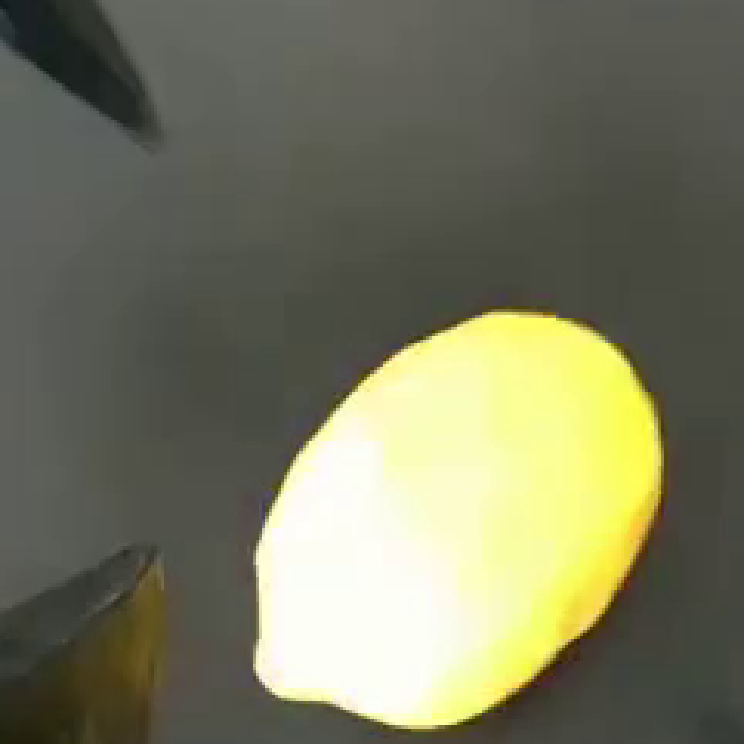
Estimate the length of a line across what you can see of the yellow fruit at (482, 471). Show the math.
Physical size ≈ 6.8 cm
Opposite edges: (361, 715), (557, 322)
Apparent size = √((557 - 361)² + (715 - 322)²) = 439 px
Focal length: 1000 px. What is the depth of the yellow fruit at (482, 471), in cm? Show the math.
Distance from the camera = focal length × physical size / apparent size = 1000 × 6.8 / 439 = 15.5 cm
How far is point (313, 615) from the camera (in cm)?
14.7
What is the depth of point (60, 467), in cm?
20.1
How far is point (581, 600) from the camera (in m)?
0.15
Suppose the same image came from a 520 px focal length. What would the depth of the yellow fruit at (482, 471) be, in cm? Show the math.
Distance from the camera = focal length × physical size / apparent size = 520 × 6.8 / 439 = 8.1 cm
